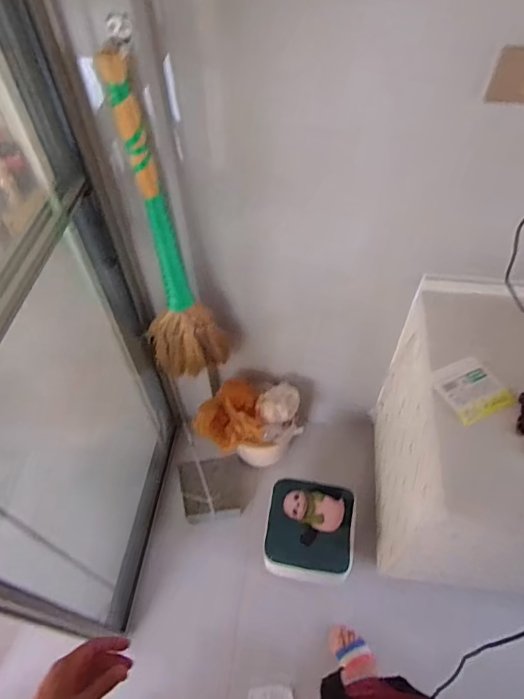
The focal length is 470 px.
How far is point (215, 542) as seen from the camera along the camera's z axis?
1.609m

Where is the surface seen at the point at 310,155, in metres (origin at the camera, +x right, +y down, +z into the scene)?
(0.156, -0.629, 1.511)

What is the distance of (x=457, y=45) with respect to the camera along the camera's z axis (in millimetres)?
1108

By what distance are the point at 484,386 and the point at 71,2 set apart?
1142mm

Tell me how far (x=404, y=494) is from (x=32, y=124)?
1167mm

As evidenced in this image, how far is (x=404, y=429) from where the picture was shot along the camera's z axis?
50.31 inches

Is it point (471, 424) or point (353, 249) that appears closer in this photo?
point (471, 424)

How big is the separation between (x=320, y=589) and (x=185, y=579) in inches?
17.62

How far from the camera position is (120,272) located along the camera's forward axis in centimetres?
117.7

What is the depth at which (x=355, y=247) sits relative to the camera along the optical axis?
157.3 cm

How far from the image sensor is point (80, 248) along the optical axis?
108.7 centimetres

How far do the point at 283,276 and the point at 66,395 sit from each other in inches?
33.75

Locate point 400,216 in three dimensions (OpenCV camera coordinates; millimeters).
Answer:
(433, -414, 1455)

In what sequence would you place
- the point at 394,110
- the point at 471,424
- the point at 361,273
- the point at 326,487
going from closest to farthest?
the point at 471,424 < the point at 394,110 < the point at 326,487 < the point at 361,273

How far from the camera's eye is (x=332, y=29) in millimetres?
1317

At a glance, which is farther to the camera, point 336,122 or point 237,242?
point 237,242

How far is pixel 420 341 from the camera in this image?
1.183 m

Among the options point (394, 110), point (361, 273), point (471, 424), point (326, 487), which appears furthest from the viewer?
point (361, 273)

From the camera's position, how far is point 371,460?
68.46 inches

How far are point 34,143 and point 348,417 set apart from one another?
1.336 m

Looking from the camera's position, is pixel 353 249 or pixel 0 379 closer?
pixel 0 379

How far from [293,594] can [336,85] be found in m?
1.580

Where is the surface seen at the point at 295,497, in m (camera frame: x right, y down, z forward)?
(0.105, 0.457, 1.444)
